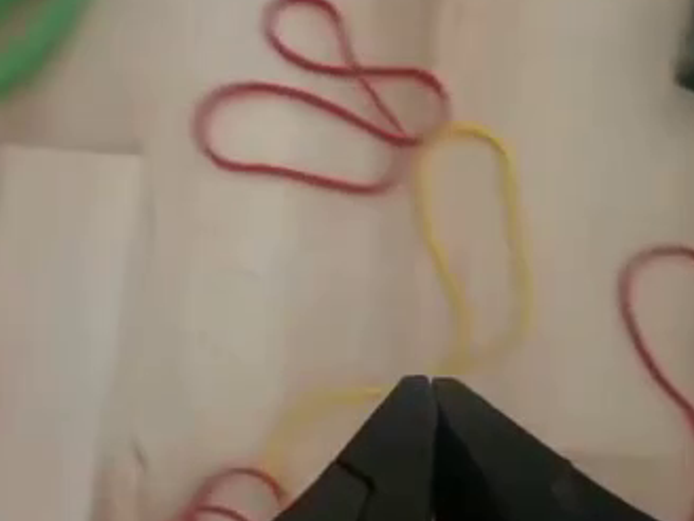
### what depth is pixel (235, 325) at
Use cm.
about 21.5 cm

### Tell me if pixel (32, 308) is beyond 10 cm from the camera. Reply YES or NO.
YES

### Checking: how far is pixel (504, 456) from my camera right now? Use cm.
about 7.6 cm

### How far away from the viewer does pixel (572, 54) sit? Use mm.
about 247 mm

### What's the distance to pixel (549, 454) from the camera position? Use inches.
about 3.0 in

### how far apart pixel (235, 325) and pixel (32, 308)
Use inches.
about 2.4 in

